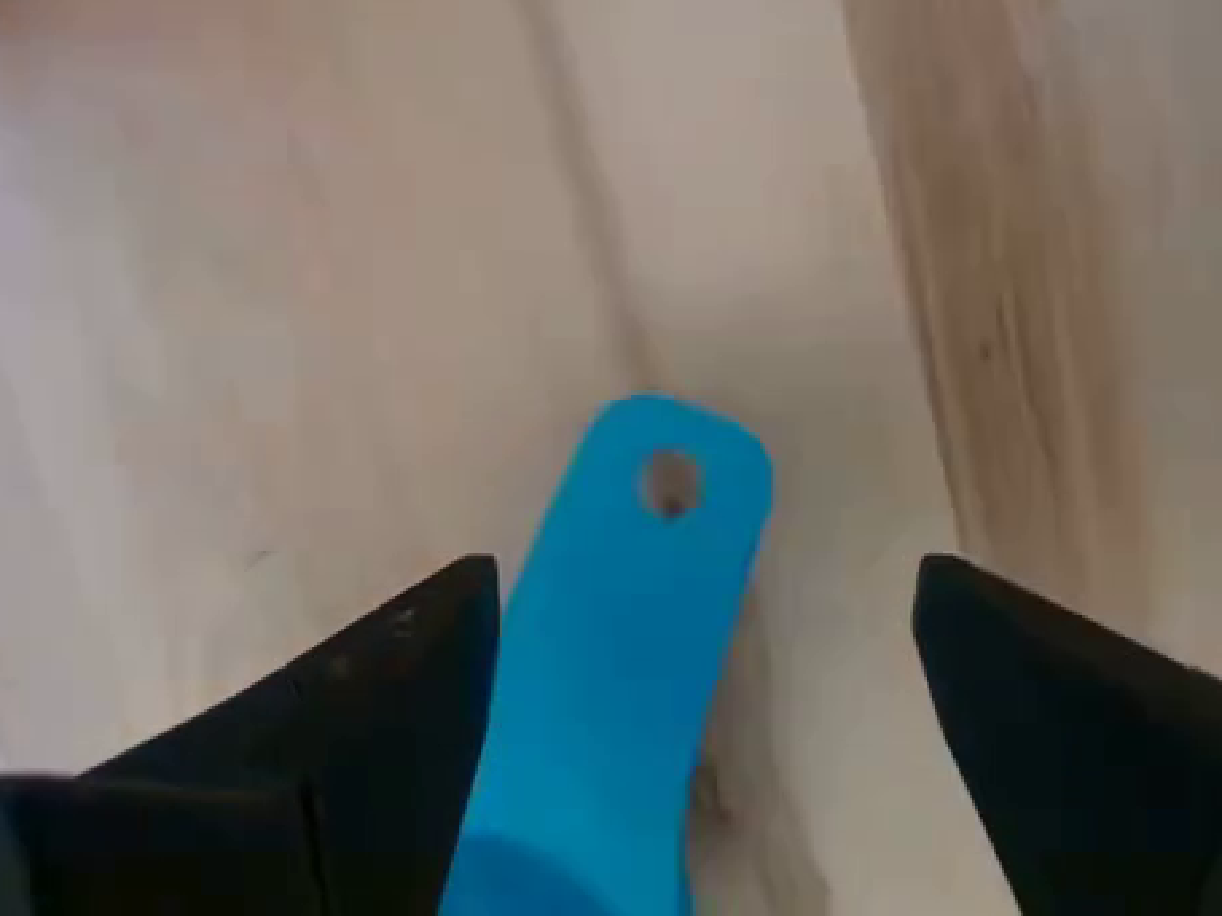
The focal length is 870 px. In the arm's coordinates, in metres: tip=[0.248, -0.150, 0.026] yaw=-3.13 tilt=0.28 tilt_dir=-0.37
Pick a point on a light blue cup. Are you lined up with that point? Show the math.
Light blue cup: pixel (619, 654)
Spot straight below the gripper: (738, 546)
Gap right in the image ~ -0.016 m
Gap up in the image ~ -0.016 m
Image right, in the arm's axes = (cos(yaw), sin(yaw)) = (cos(-3.13), sin(-3.13)) = (-1.000, -0.012)
Image up, in the arm's axes = (-sin(yaw), cos(yaw)) = (0.012, -1.000)
Move = gap right * image right + gap up * image up = -0.016 * (-1.000, -0.012) + (-0.016) * (0.012, -1.000) = (0.016, 0.016) m
New position = tip + move = (0.248, -0.150) + (0.016, 0.016) = (0.264, -0.134) m
Distance to move = sqrt(0.016**2 + 0.016**2) = 0.023 m
Lined up (within 0.02 m)? 0.023 >= 0.02, so no
